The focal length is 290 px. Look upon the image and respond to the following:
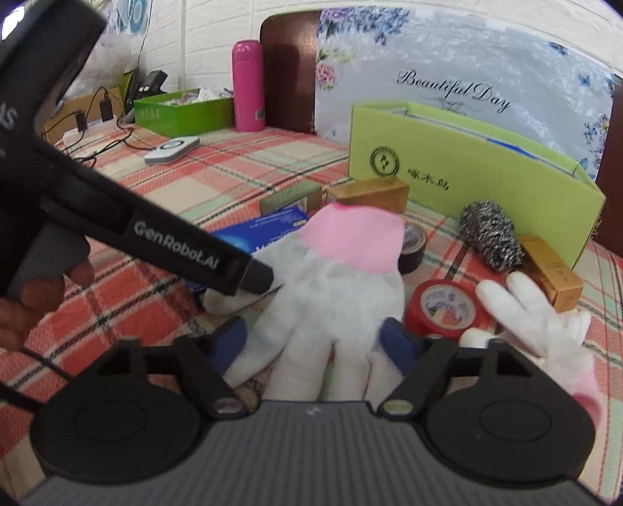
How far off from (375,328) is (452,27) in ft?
1.360

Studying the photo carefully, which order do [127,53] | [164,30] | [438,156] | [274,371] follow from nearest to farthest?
[274,371] → [438,156] → [164,30] → [127,53]

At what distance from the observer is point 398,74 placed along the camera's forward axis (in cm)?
36.7

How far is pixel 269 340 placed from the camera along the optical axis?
0.439ft

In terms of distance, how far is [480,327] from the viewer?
6.42 inches

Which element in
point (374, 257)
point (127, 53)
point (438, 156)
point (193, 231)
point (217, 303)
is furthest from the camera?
point (127, 53)

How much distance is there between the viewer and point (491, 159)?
0.216 m

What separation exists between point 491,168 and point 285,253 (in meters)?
0.199

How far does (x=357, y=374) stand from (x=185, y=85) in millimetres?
948

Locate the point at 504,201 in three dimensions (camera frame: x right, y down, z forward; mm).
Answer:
(179, -47, 225)

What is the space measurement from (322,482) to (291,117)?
58.9 cm

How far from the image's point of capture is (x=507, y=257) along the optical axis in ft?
0.635

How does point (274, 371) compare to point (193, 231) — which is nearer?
point (193, 231)

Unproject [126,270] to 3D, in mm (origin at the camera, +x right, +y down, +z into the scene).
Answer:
(-147, 15, 195)

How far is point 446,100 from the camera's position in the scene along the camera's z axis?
0.344 metres

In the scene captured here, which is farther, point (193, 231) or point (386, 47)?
point (386, 47)

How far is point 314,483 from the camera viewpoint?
0.036 m

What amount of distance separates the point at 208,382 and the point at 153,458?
2.9cm

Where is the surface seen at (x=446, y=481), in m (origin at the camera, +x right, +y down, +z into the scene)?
(0.022, 0.039, 0.033)

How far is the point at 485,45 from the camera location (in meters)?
0.263

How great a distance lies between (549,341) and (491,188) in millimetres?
158

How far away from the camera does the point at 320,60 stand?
42.8 cm

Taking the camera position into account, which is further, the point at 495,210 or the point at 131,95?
the point at 131,95
